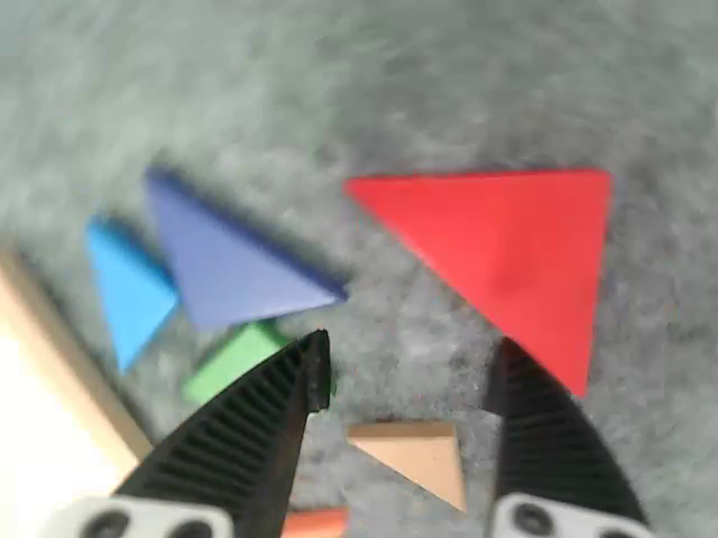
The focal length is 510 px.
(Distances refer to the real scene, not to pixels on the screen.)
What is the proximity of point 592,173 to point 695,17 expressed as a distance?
4.4 centimetres

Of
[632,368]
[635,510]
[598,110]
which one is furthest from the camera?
[632,368]

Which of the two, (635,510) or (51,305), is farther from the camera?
(51,305)

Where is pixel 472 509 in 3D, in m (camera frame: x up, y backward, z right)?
(-0.083, -0.173, 0.040)

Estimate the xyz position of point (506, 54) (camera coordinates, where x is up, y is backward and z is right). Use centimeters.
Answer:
(5.3, -12.9, 3.9)

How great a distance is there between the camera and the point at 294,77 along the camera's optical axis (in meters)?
0.135

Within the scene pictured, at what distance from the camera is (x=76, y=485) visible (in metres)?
0.185

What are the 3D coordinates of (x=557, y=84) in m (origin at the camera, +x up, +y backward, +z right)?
(0.045, -0.130, 0.052)

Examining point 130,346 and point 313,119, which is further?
point 130,346

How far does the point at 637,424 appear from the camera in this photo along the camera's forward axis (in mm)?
158

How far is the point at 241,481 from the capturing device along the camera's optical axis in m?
0.083

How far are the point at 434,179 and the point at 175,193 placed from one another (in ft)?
0.233

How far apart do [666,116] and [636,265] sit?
0.131 feet

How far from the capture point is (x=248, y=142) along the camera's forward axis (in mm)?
141

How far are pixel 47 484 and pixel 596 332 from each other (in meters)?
0.196

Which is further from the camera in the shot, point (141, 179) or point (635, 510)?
point (141, 179)

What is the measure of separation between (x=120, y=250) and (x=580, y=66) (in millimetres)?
134

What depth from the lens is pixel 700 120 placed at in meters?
0.129

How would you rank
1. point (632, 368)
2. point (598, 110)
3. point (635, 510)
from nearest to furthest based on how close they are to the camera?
1. point (635, 510)
2. point (598, 110)
3. point (632, 368)

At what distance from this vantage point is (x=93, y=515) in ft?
0.235

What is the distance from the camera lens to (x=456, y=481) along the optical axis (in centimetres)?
16.0

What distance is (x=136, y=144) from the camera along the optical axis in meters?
0.145
